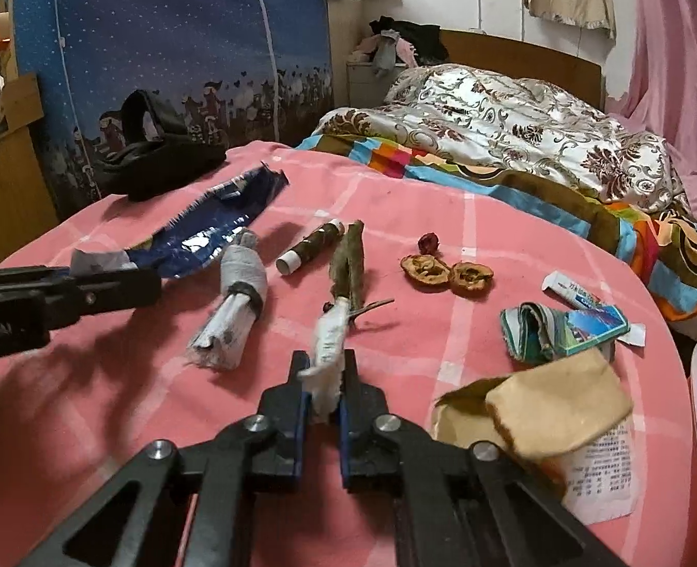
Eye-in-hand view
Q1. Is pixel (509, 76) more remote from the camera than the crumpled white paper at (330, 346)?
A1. yep

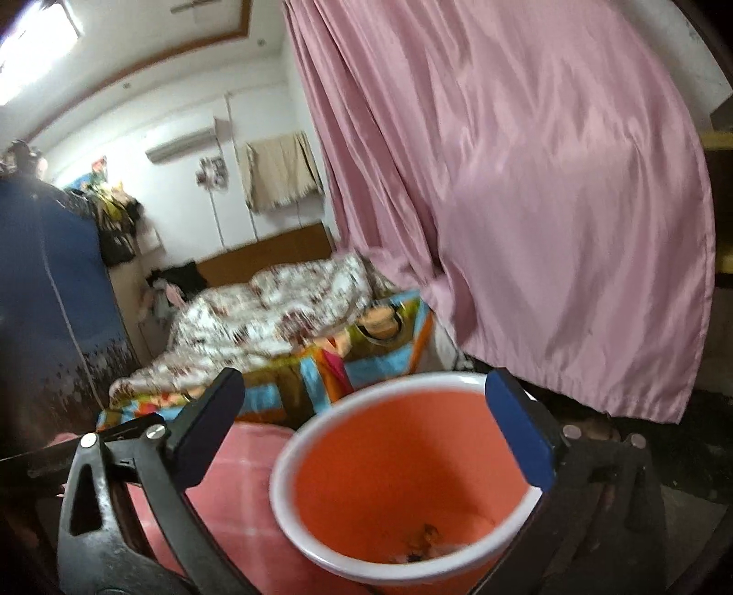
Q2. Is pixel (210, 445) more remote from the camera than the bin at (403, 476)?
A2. nope

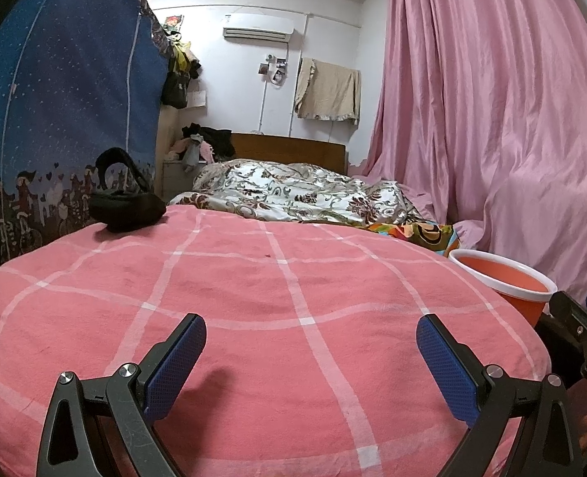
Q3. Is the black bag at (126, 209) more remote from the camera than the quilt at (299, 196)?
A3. nope

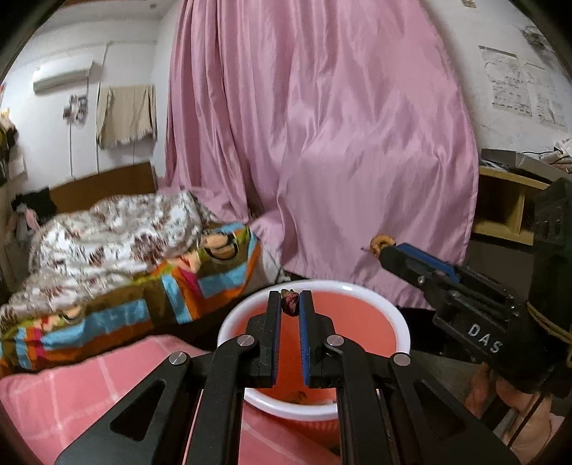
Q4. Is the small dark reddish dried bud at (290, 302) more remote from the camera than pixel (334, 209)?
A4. nope

